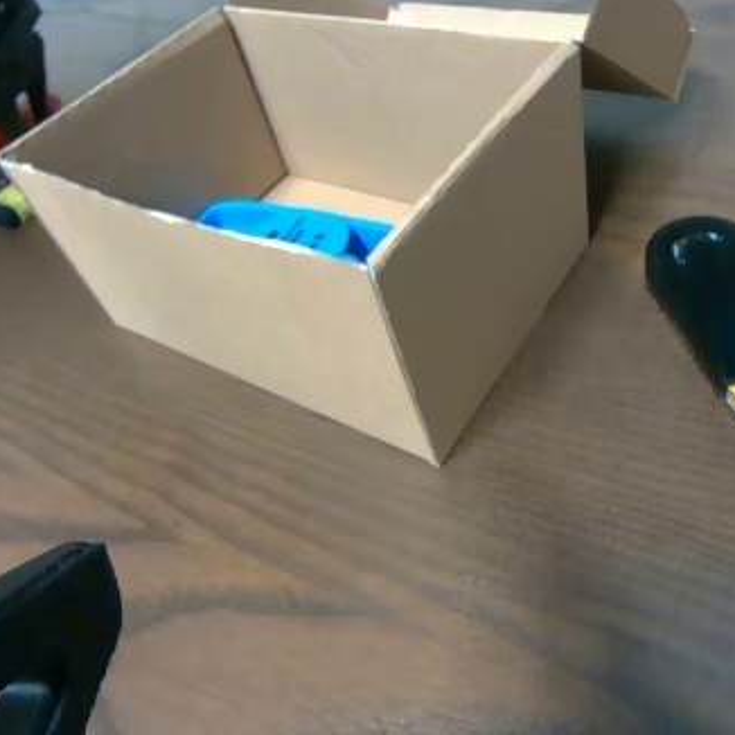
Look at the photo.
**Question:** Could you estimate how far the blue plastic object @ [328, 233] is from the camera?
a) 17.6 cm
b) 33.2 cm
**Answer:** b

